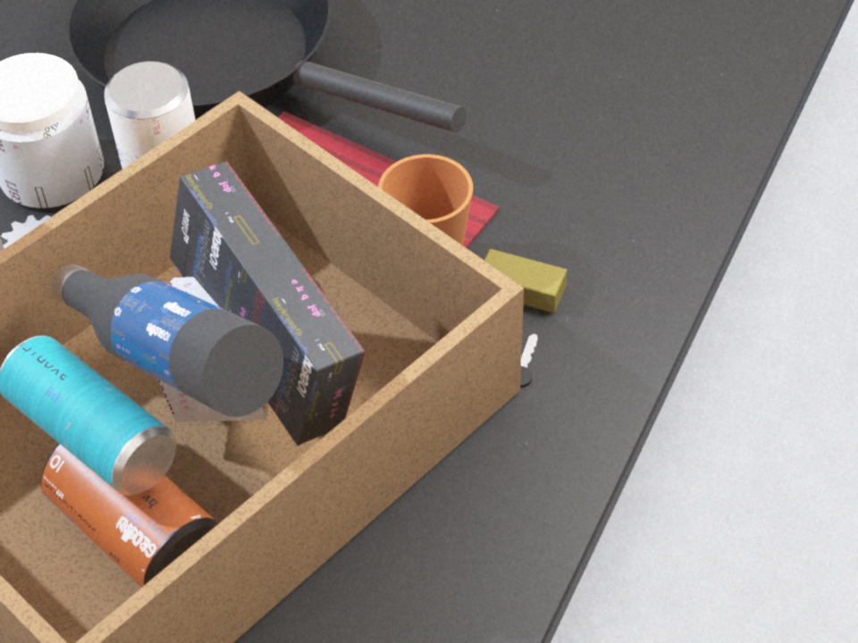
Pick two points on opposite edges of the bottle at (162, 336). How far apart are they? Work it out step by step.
Real size ≈ 5.7 cm
Opposite edges: (145, 371), (185, 292)
Size in the image = √((185 - 145)² + (371 - 292)²) = 89 px
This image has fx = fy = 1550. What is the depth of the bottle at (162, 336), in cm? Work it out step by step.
Depth = focal length · real size / size in the image = 1550 · 5.7 / 89 = 99.3 cm
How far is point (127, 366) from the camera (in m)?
1.197
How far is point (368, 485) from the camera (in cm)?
107.2
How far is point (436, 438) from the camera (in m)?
1.113
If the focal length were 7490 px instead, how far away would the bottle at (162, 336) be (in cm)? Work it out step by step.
Depth = focal length · real size / size in the image = 7490 · 5.7 / 89 = 479.7 cm
